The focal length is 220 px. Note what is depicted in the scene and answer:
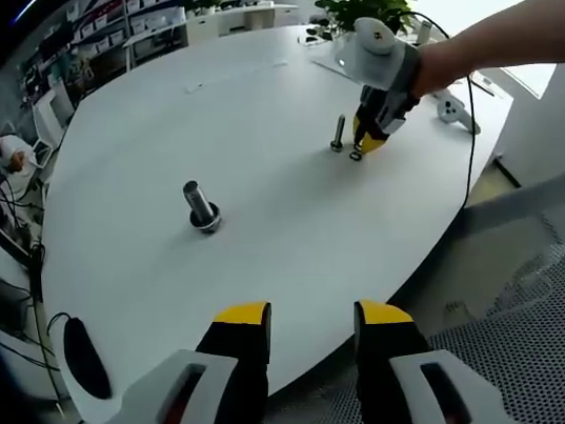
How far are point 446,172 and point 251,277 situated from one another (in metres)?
0.359

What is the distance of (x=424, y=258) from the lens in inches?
9.02

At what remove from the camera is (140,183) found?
305 millimetres

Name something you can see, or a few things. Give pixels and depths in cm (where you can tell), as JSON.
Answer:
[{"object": "larger bolt", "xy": [202, 207], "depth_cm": 22.8}, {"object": "plant", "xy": [374, 1]}, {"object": "stud", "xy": [337, 134], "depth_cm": 30.6}, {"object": "mesh chair", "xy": [547, 297]}, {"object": "dark mouse", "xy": [82, 354]}]

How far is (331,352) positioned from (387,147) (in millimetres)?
322

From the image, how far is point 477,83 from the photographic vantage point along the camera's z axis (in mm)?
712

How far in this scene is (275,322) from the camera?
202 millimetres

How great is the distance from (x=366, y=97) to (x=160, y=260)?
0.349m

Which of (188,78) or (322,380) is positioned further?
(188,78)

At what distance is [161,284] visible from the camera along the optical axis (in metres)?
0.222

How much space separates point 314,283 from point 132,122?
20.65 inches

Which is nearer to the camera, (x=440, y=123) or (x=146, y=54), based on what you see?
(x=440, y=123)

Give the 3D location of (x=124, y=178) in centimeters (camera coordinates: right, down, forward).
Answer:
(-27.7, -5.5, 31.3)

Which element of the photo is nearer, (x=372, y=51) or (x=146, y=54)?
(x=372, y=51)

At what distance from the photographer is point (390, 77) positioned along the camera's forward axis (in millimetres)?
181

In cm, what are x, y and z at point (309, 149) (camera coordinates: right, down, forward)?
(4.1, -9.5, 33.1)

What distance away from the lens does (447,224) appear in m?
0.252

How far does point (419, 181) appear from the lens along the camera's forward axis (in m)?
0.297
